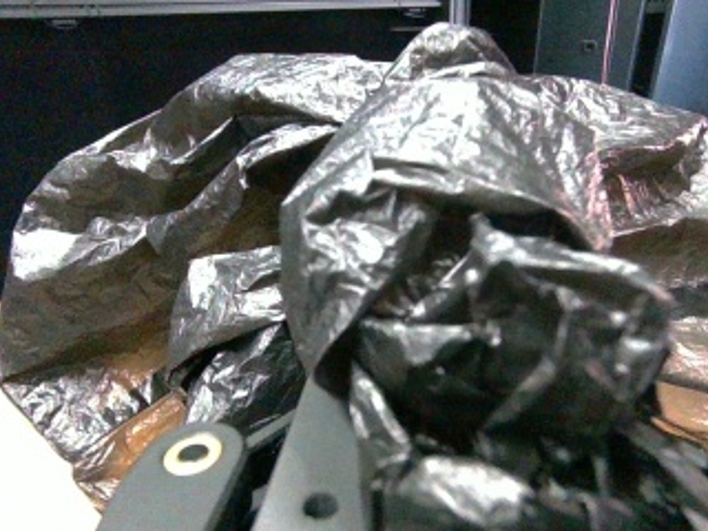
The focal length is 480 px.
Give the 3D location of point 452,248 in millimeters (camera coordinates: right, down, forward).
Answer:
(14, -2, 66)

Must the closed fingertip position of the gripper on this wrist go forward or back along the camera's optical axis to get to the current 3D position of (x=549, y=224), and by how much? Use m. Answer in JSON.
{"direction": "back", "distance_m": 0.046}

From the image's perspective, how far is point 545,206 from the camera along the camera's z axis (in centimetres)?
6.5

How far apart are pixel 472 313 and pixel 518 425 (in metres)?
0.01

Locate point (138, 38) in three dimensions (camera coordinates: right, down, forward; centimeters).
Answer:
(-50.7, -53.6, 115.7)

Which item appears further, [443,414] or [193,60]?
[193,60]

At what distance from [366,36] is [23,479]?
136.4cm

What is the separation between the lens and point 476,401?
59mm

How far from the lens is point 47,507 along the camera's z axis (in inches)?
16.47

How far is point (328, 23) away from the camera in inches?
53.70

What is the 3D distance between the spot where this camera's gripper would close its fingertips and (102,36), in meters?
1.29

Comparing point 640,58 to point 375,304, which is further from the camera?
point 640,58

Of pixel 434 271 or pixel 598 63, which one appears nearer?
pixel 434 271

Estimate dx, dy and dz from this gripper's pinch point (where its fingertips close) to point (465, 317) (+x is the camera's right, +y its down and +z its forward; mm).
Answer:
(-1, 0, -52)

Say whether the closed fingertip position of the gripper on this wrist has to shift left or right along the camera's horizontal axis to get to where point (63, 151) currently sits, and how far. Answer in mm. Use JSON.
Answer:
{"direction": "left", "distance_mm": 719}

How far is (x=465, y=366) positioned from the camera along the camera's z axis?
5.8 centimetres

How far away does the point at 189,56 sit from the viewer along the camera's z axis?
1.22 meters

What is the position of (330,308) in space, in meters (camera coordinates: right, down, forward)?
(-0.003, 0.006, 0.067)

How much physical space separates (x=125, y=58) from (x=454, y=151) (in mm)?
1315

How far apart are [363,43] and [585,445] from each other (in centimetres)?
154.4

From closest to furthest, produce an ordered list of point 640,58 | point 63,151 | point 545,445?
point 545,445
point 63,151
point 640,58

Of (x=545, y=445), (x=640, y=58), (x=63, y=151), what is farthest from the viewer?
(x=640, y=58)

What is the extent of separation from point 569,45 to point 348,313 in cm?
169.8

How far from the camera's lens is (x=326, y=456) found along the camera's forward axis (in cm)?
6.2

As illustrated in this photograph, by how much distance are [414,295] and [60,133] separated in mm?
1361

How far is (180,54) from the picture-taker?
1208 mm

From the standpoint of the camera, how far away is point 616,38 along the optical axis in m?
1.36
